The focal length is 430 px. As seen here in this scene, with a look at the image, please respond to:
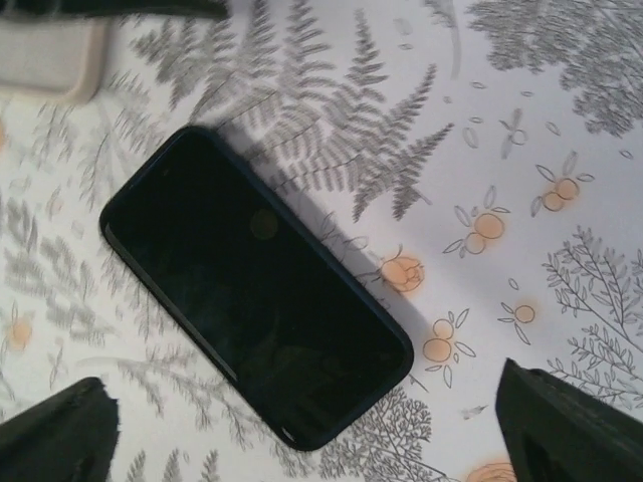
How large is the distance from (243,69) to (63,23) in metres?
0.096

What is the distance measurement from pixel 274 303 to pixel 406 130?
10.0 centimetres

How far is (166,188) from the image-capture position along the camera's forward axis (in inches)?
7.87

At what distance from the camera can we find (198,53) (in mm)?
206

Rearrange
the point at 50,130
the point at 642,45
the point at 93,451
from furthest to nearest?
the point at 50,130 > the point at 642,45 > the point at 93,451

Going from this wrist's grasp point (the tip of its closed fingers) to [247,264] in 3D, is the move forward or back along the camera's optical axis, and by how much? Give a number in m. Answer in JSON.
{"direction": "forward", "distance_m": 0.103}

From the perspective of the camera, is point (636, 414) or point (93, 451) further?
point (636, 414)

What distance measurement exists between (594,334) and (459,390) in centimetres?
6.4

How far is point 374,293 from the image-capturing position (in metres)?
0.202

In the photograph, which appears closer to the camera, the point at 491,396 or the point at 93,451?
the point at 93,451

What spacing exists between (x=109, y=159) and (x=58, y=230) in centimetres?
4.5

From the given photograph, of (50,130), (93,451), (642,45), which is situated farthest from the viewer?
(50,130)

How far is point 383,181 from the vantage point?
0.659ft

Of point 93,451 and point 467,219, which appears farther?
point 467,219

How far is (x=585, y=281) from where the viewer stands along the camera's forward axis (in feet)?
0.641

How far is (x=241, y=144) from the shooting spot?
0.205 meters

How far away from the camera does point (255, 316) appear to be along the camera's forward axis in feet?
0.653

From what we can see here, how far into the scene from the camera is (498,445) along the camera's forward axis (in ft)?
0.655

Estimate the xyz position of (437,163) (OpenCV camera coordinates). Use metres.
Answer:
(0.053, -0.036, 0.199)

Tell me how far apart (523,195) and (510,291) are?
44 mm

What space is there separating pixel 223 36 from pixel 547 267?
0.606ft

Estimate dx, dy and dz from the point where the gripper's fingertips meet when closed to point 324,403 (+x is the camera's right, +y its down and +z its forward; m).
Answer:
(0.003, 0.040, 0.103)

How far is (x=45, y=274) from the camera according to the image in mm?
215

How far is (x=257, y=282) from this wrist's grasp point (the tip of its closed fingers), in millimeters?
108

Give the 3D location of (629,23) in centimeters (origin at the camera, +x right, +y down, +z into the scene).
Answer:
(13.4, -9.5, 19.2)

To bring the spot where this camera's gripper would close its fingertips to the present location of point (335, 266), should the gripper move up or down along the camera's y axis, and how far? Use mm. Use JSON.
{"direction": "up", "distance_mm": 23}

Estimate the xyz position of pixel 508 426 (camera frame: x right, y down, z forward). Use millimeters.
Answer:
(43, 42, 99)
